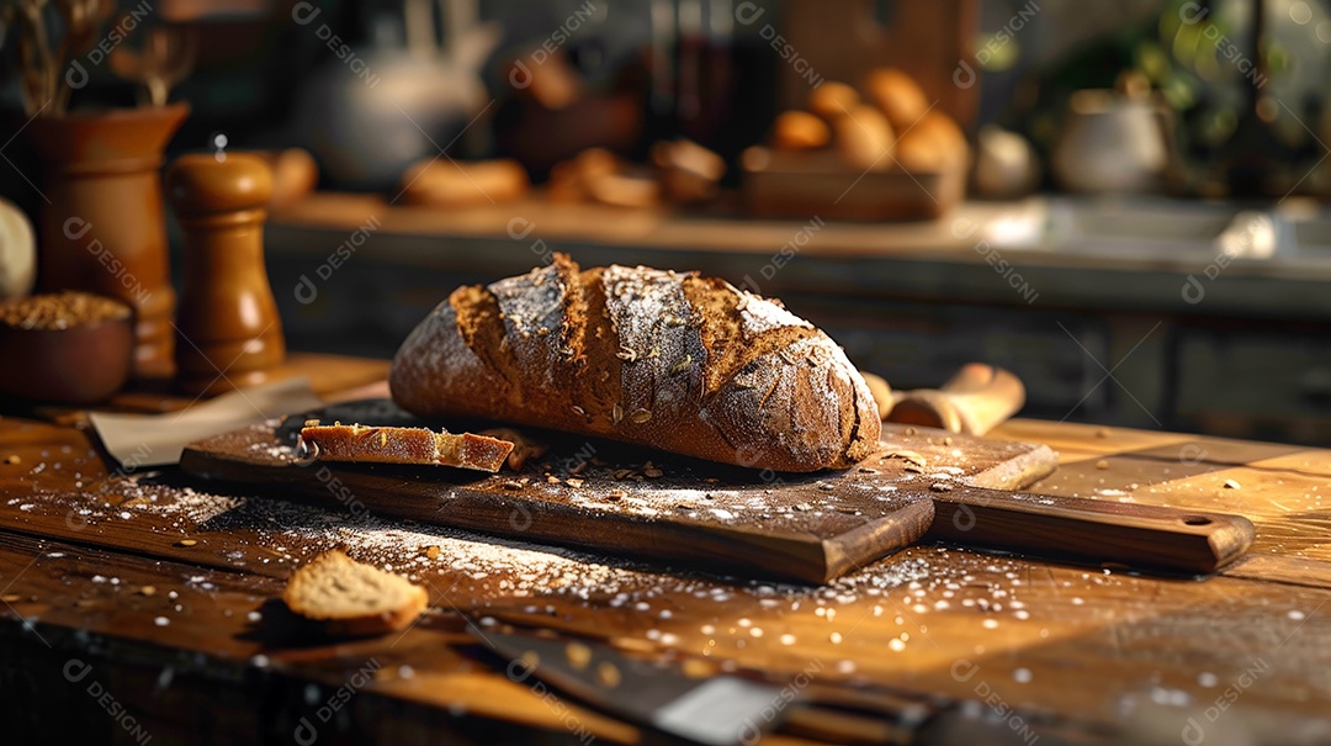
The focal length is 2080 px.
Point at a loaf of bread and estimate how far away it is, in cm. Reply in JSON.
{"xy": [641, 366], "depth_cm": 116.6}
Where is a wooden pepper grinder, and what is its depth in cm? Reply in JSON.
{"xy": [222, 274], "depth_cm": 141.5}
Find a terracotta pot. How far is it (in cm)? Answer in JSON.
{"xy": [111, 216], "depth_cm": 144.8}
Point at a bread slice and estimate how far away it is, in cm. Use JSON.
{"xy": [404, 446], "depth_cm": 115.3}
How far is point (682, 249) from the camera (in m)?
1.895
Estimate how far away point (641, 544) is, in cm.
109.1
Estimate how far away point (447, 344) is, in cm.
122.3
